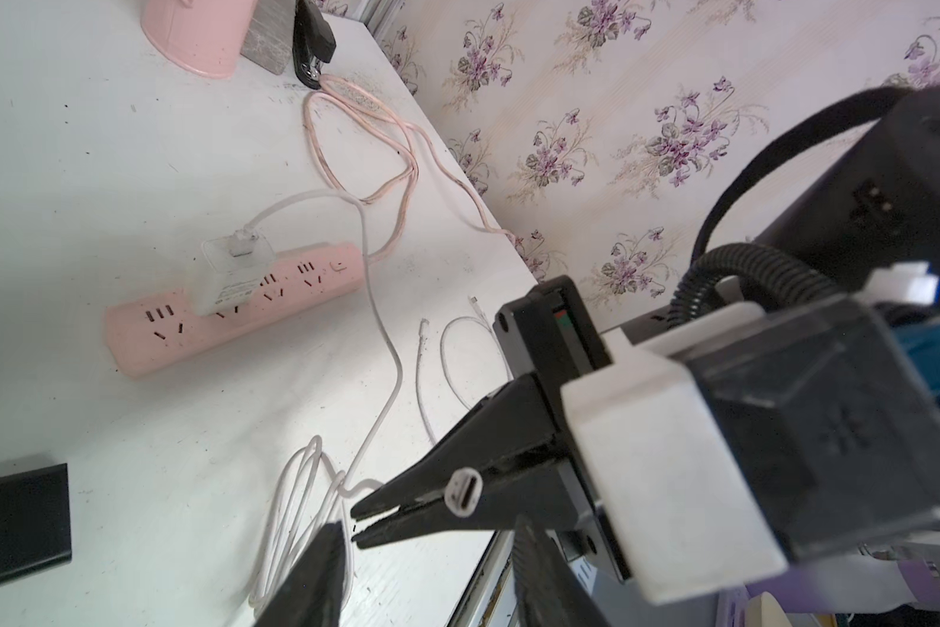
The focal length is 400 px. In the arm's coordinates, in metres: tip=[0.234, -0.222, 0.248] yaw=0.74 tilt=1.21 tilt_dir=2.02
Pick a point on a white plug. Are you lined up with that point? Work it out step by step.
White plug: pixel (463, 491)
Spot straight below the gripper: (433, 539)
Offset right in the image: about 0.030 m
Offset up in the image: about 0.019 m
Image right, in the arm's axes = (cos(yaw), sin(yaw)) = (cos(0.74), sin(0.74)) = (0.738, 0.674)
Image up, in the arm's axes = (-sin(yaw), cos(yaw)) = (-0.674, 0.738)
Move = offset right * image right + offset up * image up = 0.030 * (0.738, 0.674) + 0.019 * (-0.674, 0.738) = (0.009, 0.034) m
Target = tip + move = (0.234, -0.222) + (0.009, 0.034) = (0.243, -0.188) m
Length of the move = sqrt(0.009^2 + 0.034^2) = 0.035 m
Lined up (within 0.02 m)? 0.035 >= 0.02, so no
